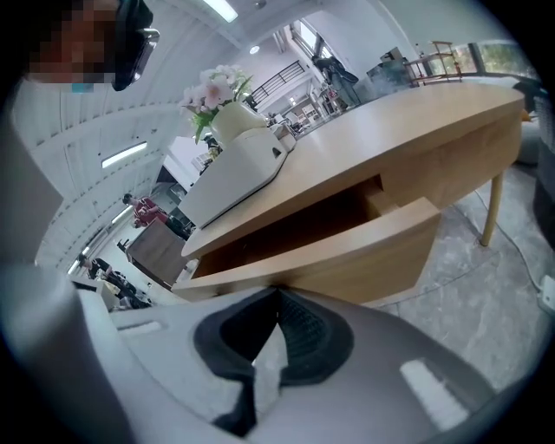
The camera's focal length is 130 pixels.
Q1. What's the distance from my viewpoint to the spot at pixel (260, 211)?
A1. 0.134 meters

Q2. Tell me which of the spot at pixel (205, 189) and the spot at pixel (264, 208) sits nearer to the lens.
A2. The spot at pixel (264, 208)

Q3. What depth does the camera see the spot at pixel (338, 173) at?
A3. 0.091 meters

Q4. Which has the larger depth value, the spot at pixel (204, 196) or the spot at pixel (183, 165)?
A4. The spot at pixel (183, 165)

Q5. How far into the scene is the spot at pixel (329, 272), counting from the camera?
A5. 0.088 meters

Q6. The spot at pixel (205, 189) and the spot at pixel (260, 211): distance?
A6. 0.154 meters

Q7. Can you estimate how far the spot at pixel (329, 272) is from the spot at pixel (338, 173)?
A7. 0.075 meters

